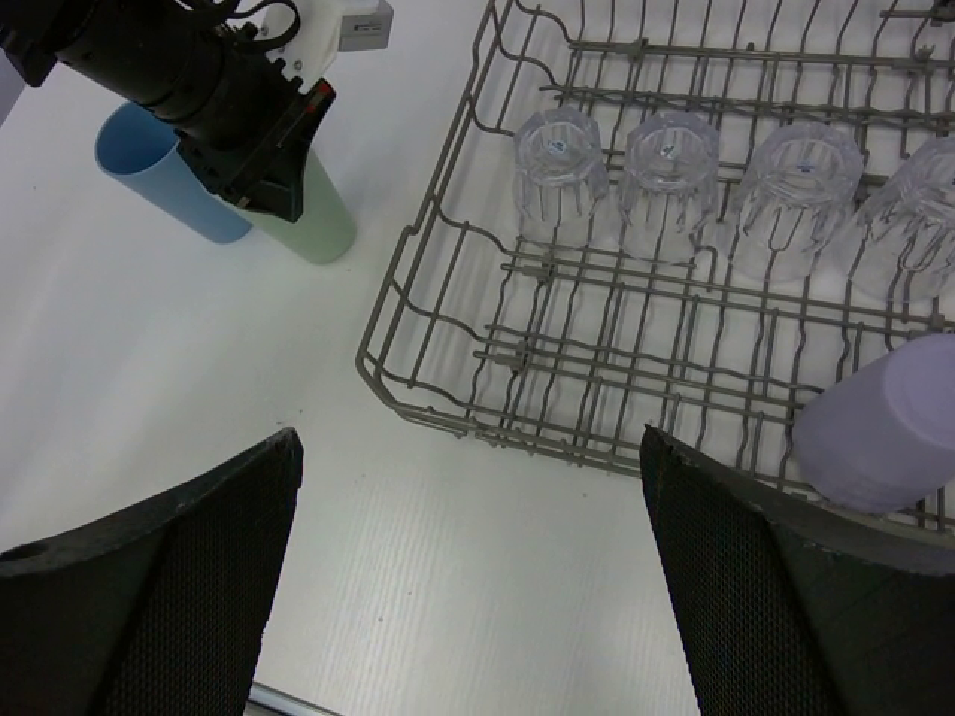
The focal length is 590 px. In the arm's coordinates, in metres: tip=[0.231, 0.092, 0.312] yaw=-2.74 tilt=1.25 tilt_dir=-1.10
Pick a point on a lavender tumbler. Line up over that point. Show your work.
Lavender tumbler: pixel (873, 440)
Going straight down, the gripper lands at: (557, 536)
Error right in the picture ≈ 0.177 m
Error up in the picture ≈ 0.036 m
Picture right, in the arm's axes = (cos(yaw), sin(yaw)) = (cos(-2.74), sin(-2.74)) = (-0.920, -0.391)
Picture up, in the arm's axes = (-sin(yaw), cos(yaw)) = (0.391, -0.920)
Move = error right · picture right + error up · picture up = 0.177 · (-0.920, -0.391) + 0.036 · (0.391, -0.920) = (-0.149, -0.102) m
New position = tip + move = (0.231, 0.092) + (-0.149, -0.102) = (0.082, -0.010) m
Length of the move = √((-0.149)² + (-0.102)²) = 0.181 m
Already lined up (within 0.02 m)? 0.181 ≥ 0.02, so no
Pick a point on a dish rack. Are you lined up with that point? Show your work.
Dish rack: pixel (509, 342)
Going straight down, the gripper lands at: (557, 536)
Error right in the picture ≈ -0.030 m
Error up in the picture ≈ 0.154 m
Picture right, in the arm's axes = (cos(yaw), sin(yaw)) = (cos(-2.74), sin(-2.74)) = (-0.920, -0.391)
Picture up, in the arm's axes = (-sin(yaw), cos(yaw)) = (0.391, -0.920)
Move = error right · picture right + error up · picture up = -0.030 · (-0.920, -0.391) + 0.154 · (0.391, -0.920) = (0.088, -0.130) m
New position = tip + move = (0.231, 0.092) + (0.088, -0.130) = (0.319, -0.038) m
Length of the move = √(0.088² + (-0.130)²) = 0.157 m
Lined up (within 0.02 m)? 0.157 ≥ 0.02, so no
